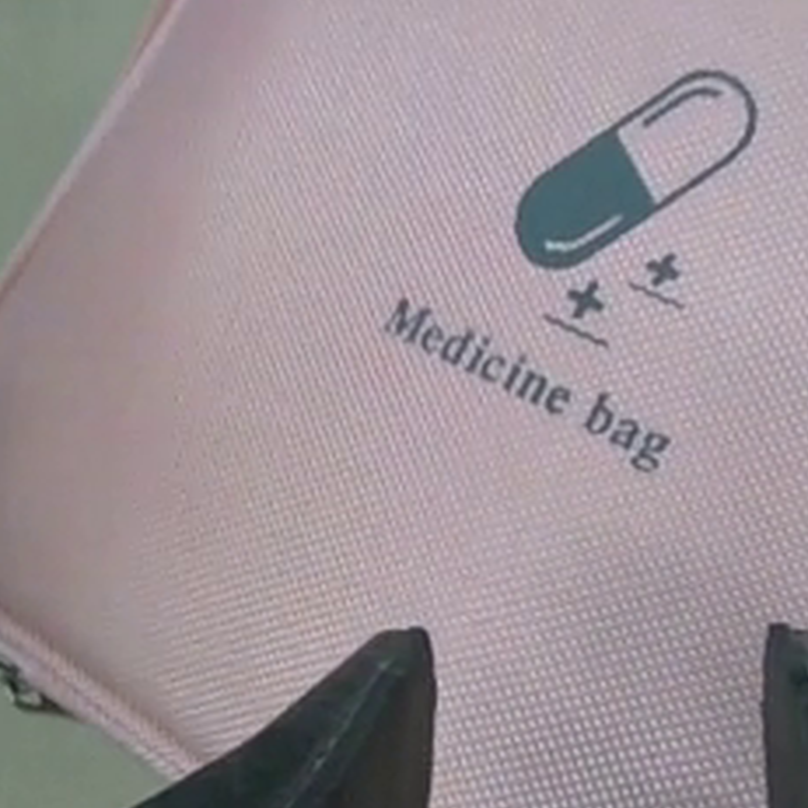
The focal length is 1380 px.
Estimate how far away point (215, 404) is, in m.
0.228
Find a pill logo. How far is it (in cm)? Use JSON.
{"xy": [690, 131], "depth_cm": 19.9}
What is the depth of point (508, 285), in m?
0.207
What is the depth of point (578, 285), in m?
0.201
